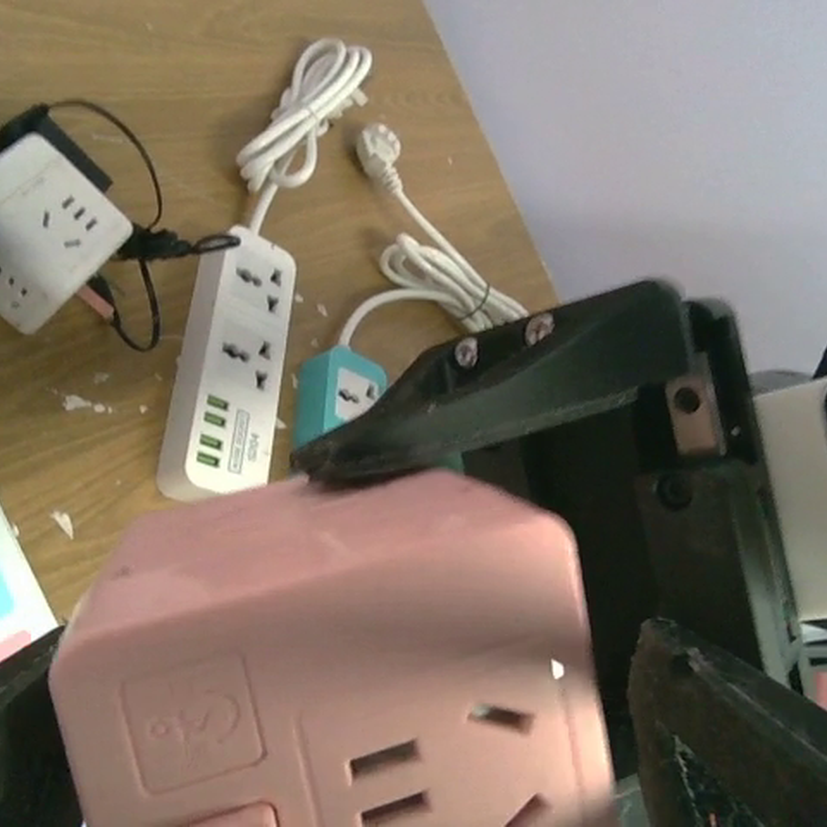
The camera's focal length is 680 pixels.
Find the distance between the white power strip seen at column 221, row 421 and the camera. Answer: Approximately 34.9 cm.
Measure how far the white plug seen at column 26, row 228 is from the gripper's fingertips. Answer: Approximately 25.3 cm.
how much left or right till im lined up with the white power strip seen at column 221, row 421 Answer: Left by 7.2 cm.
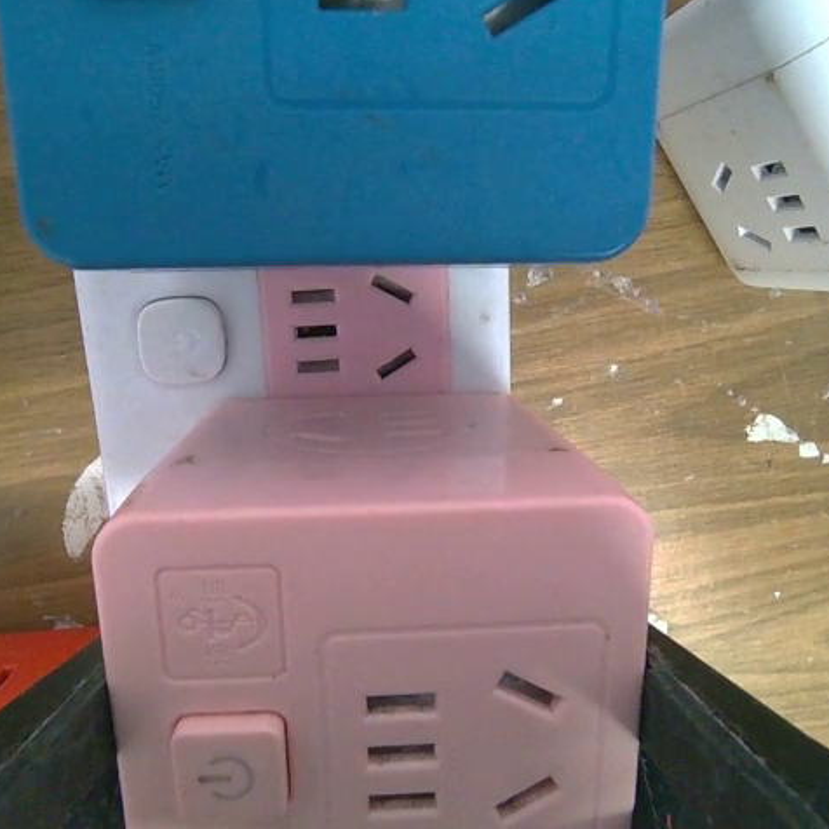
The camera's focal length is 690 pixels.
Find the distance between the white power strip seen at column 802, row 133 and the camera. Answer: Approximately 10.3 cm.
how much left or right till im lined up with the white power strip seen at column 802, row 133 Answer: Right by 6.3 cm.
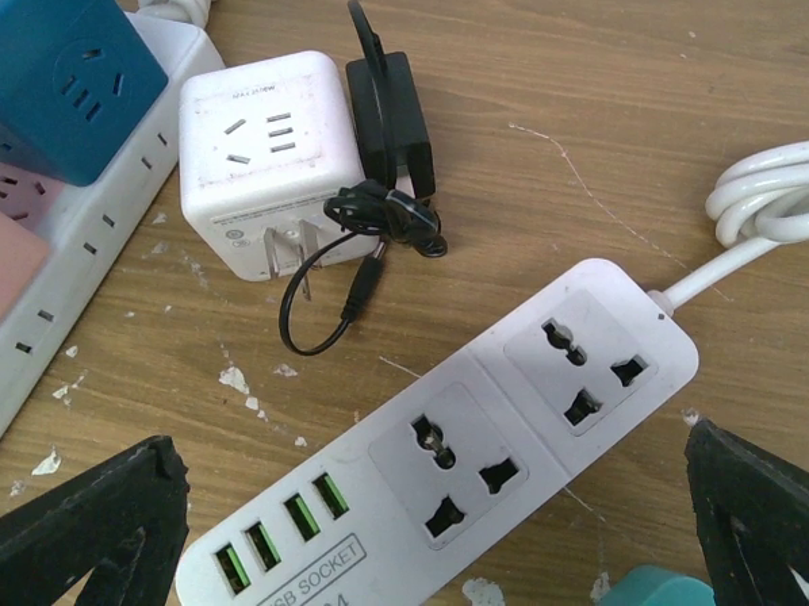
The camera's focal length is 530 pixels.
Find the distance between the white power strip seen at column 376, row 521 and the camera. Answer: Approximately 14.3 cm.
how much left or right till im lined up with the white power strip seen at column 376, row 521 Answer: Left by 1.6 cm.
